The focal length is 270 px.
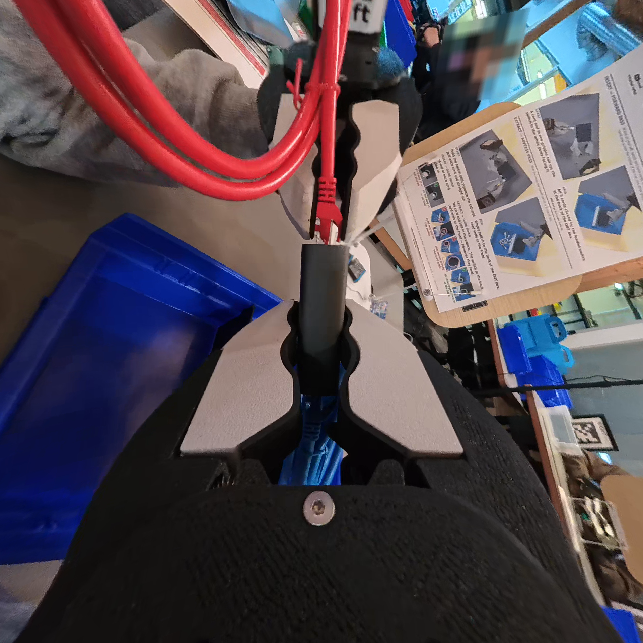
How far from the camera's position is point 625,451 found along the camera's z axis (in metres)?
2.543

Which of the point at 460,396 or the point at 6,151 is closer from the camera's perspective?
the point at 460,396

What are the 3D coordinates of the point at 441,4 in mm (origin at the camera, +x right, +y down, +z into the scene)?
(1728, -4571, 3895)

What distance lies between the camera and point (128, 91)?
0.183 ft

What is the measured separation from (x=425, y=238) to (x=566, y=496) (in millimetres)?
1575

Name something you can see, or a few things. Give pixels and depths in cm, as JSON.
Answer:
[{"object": "tabletop", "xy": [104, 205], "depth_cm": 28.7}]

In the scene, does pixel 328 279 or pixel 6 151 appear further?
pixel 6 151

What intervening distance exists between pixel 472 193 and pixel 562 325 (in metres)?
1.806

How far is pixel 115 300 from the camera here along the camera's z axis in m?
0.273

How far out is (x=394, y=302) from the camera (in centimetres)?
77.2

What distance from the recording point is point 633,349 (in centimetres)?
286.8

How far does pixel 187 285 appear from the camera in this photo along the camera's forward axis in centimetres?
27.9

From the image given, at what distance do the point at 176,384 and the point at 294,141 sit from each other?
28.0 cm

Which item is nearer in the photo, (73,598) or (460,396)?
(73,598)

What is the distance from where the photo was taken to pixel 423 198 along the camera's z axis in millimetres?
494

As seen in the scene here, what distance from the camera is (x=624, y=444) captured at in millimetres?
2569

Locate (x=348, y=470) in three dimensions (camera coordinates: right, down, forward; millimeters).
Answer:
(16, 88, 161)

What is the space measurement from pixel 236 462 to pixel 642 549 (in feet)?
5.524
